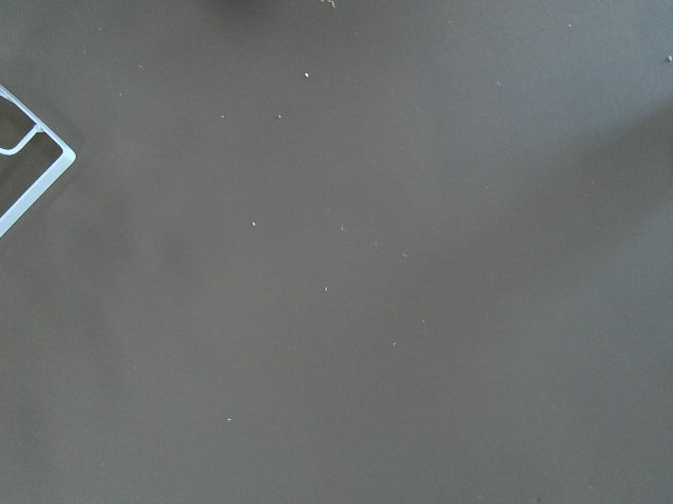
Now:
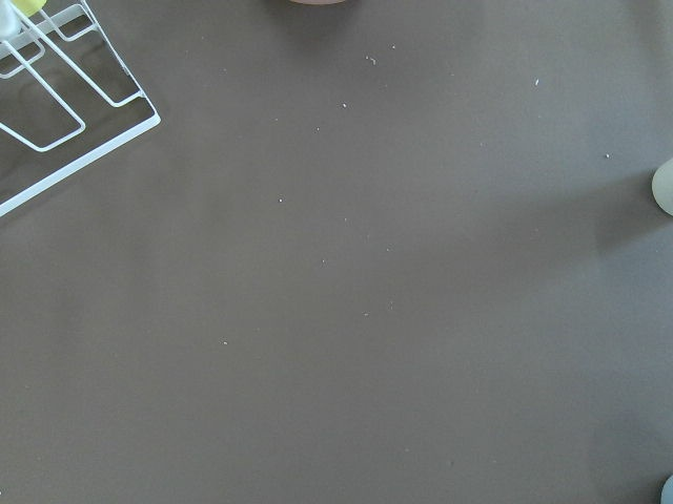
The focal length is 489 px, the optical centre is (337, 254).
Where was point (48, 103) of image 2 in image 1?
out of view
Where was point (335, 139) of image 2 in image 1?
[306, 123]
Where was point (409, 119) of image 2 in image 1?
[396, 72]
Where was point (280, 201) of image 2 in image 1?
[253, 224]
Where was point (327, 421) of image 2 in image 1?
[375, 485]
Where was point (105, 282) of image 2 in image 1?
[64, 380]
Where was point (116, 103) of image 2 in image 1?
[11, 149]
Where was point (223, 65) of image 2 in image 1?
[136, 60]
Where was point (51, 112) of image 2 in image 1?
out of view
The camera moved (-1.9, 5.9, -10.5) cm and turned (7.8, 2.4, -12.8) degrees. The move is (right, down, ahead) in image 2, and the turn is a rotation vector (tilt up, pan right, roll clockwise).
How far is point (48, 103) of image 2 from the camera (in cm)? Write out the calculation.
Same point in image 1: out of view, so can't triangulate
Estimated depth: about 42.8 cm
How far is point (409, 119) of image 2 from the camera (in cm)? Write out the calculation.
Same point in image 1: (396, 72)
Lens distortion: small
Without the rotation = (396, 72) rotated by (-7.8, -2.4, 12.8) degrees = (404, 159)
Parallax in y = 159 - 119 = 40 px
Pixels from centre = 159 - 254 = -95 px
Depth = (focal length * move down - pixels from centre * move ahead) / parallax = (489 * 5.9 - (-95) * (-10.5)) / 40 = (2885.1 - 997.5) / 40 = 1887.6 / 40 = 47.2 cm
